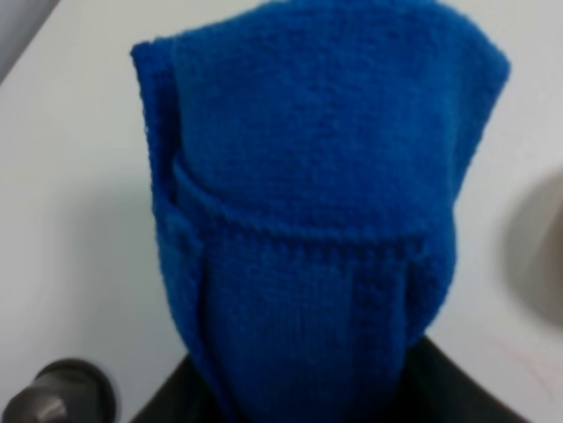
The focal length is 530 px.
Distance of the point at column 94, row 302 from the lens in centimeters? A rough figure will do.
21 centimetres
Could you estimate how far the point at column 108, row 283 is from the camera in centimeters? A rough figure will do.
22 centimetres
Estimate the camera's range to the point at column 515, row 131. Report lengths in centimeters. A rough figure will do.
22 centimetres
